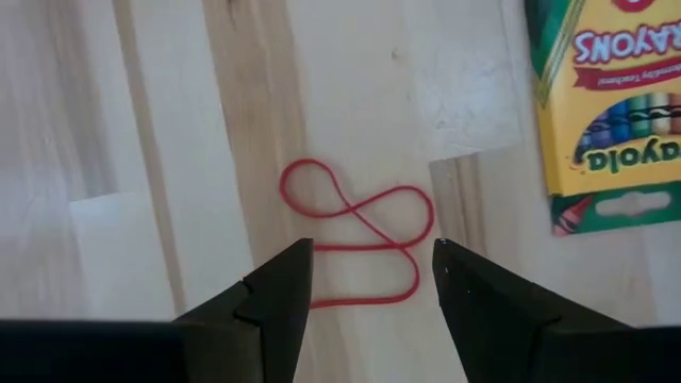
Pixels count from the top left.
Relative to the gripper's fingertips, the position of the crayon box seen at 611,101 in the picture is higher.
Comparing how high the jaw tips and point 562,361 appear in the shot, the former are higher.
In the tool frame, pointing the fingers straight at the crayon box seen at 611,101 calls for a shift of 9.9 centimeters to the right and 4.2 centimeters up.
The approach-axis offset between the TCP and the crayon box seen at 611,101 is 4.7 centimeters.
